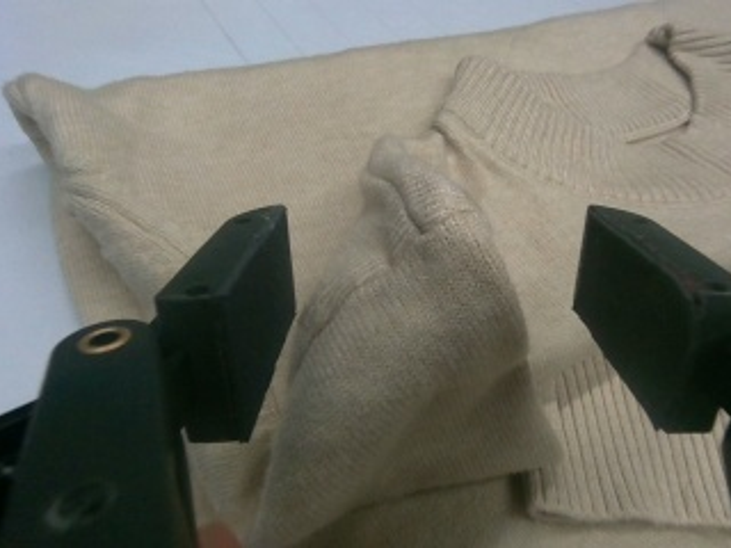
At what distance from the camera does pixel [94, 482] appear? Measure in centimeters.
The depth is 5.2 cm.
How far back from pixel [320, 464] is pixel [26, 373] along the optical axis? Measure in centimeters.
I'd say 4.3 cm.
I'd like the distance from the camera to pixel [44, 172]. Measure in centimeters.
It's about 19.6 cm away.
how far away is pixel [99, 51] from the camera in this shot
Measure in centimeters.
25.4 cm.
